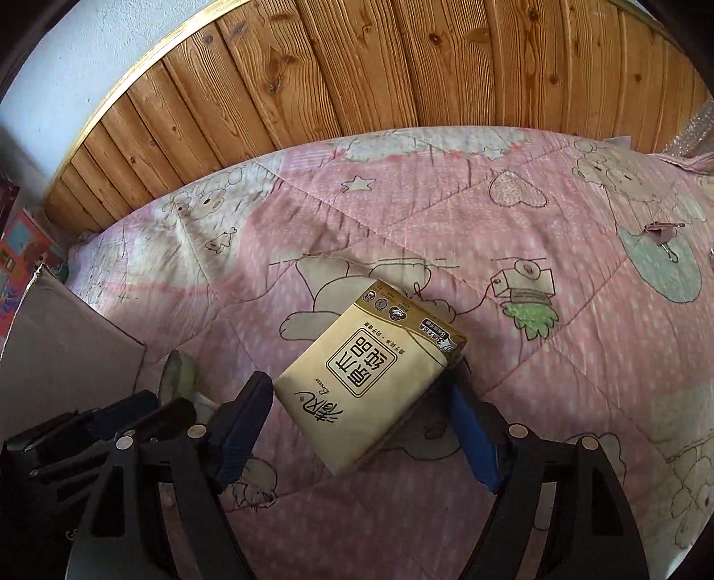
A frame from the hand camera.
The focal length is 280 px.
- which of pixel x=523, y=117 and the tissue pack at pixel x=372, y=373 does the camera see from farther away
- The more distant is pixel x=523, y=117.
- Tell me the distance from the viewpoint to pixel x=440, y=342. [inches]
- Its depth is about 3.7 inches.
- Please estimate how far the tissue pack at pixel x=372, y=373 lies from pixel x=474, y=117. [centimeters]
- Around 25.9 centimeters.
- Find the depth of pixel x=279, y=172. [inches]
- The depth is 9.4 inches.
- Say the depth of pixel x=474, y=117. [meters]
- Its depth is about 0.205 meters.
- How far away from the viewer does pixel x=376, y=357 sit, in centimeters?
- Somewhere near 9.5 centimeters.
